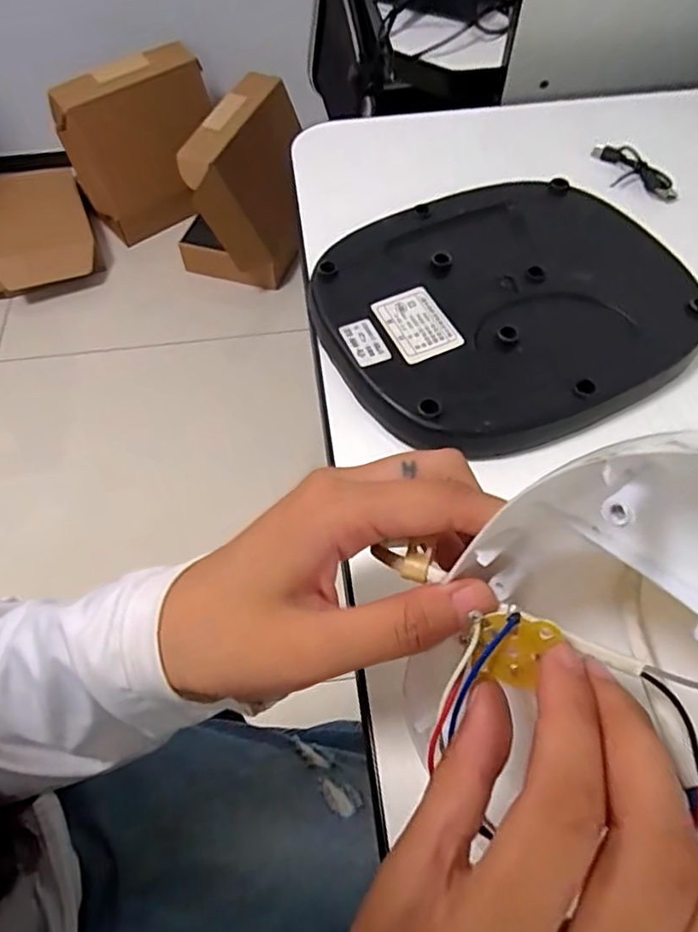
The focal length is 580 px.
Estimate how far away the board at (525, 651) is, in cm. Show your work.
Endpoints: (481, 620), (565, 640)
Physical span ≈ 2.5 cm
Apparent span = sqrt((565 - 481)^2 + (640 - 620)^2) = 86 px
Distance from the camera = focal length * physical span / apparent span = 580 * 2.5 / 86 = 16.9 cm
